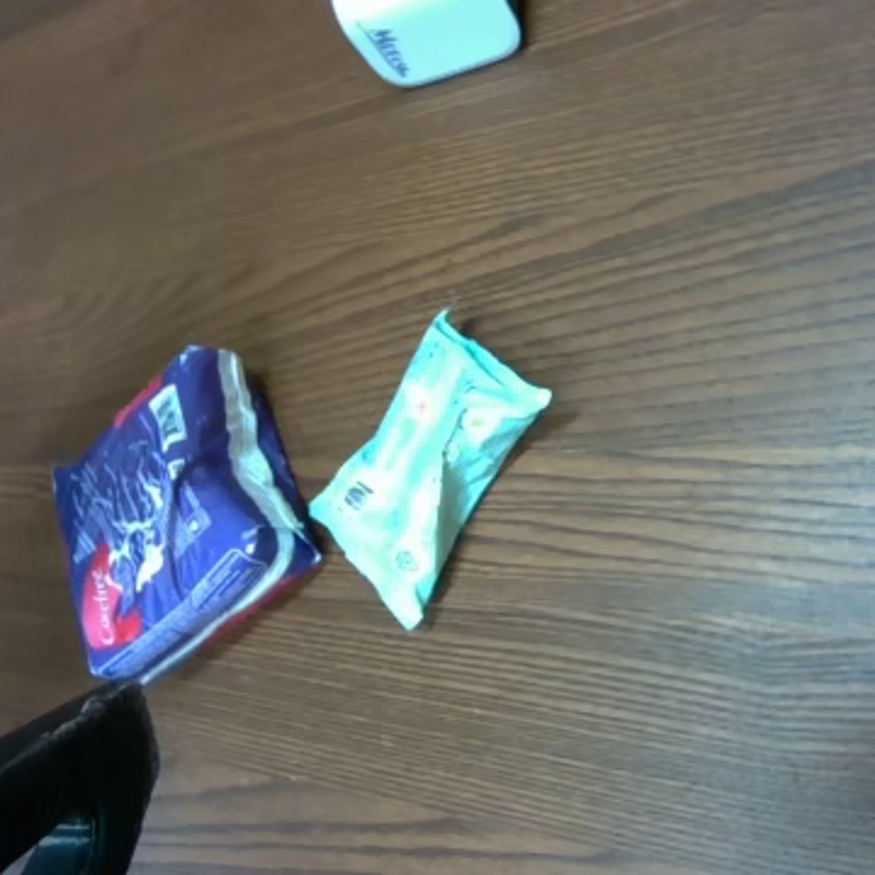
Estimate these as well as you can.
Which direction, right or left, would a camera pan that heads away from the purple pack?
Right

With pixel x increasing to the right, is the image centre's x minus the purple pack's x-coordinate negative or positive?
Positive

